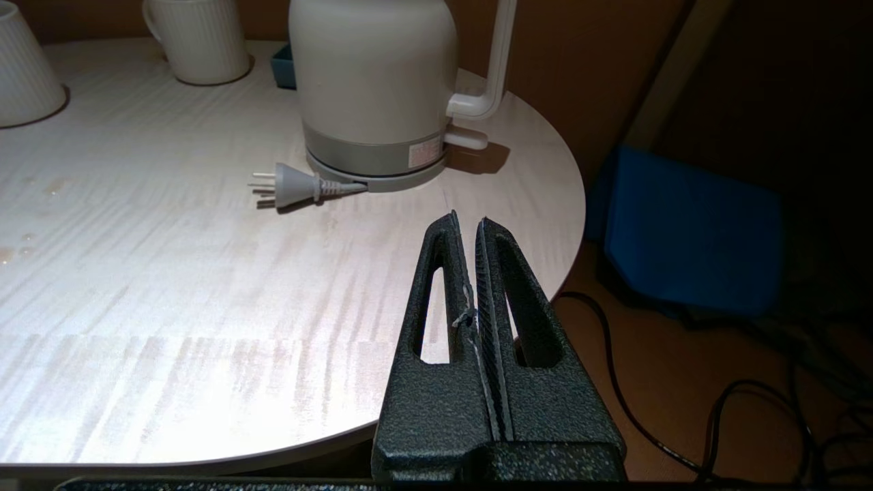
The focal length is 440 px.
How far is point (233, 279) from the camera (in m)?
0.312
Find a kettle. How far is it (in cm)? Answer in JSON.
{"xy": [374, 46], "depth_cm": 30.6}
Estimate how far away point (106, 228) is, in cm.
34.3
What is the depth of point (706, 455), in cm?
52.4
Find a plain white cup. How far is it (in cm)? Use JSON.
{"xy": [195, 26], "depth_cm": 48.2}
